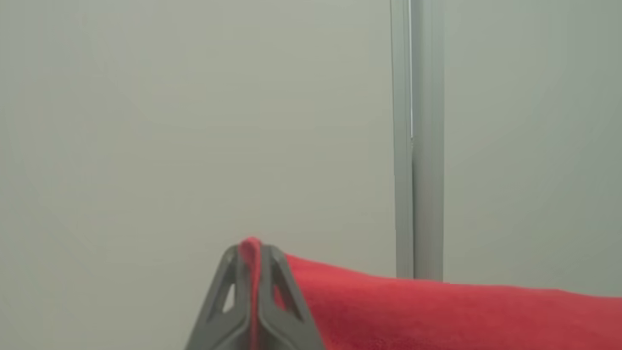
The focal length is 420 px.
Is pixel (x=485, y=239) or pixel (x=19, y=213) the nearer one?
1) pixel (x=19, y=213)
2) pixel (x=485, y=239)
1
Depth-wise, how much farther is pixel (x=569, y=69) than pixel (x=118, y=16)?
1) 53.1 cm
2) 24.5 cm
2
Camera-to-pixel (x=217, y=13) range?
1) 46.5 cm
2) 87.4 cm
1
